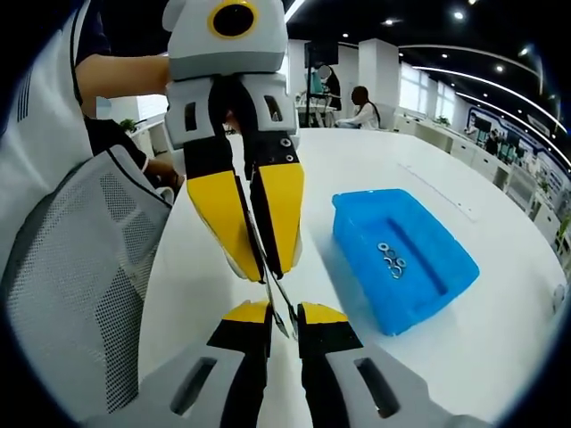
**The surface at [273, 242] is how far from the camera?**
78mm.

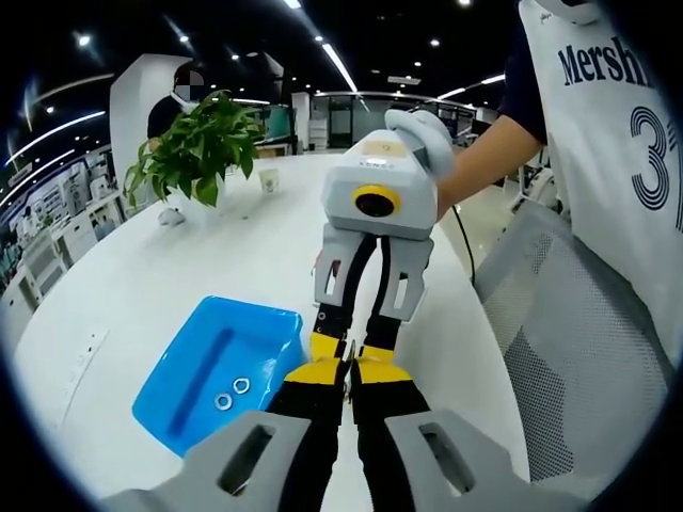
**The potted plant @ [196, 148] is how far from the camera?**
345mm.

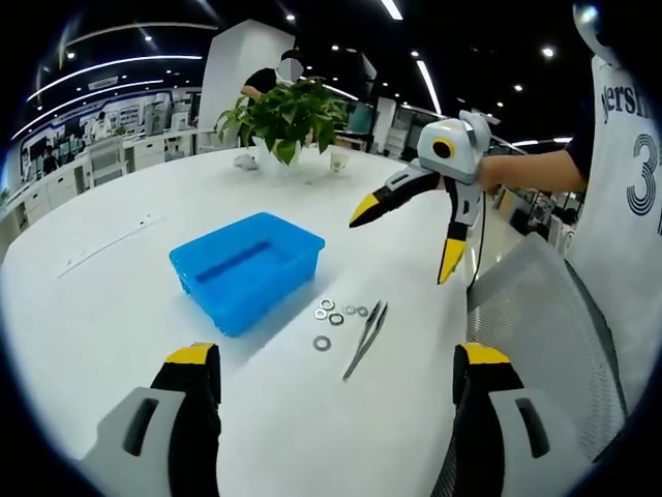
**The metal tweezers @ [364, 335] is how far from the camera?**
234mm.

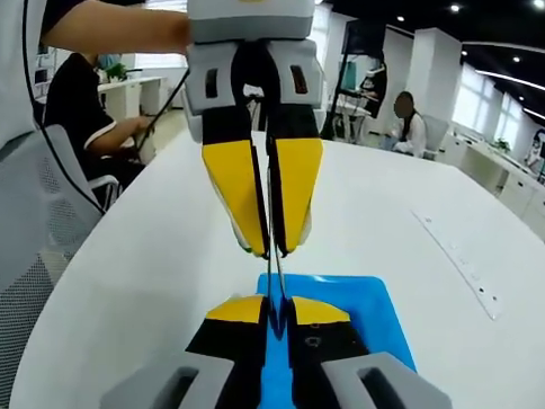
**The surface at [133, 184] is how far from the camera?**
395mm.

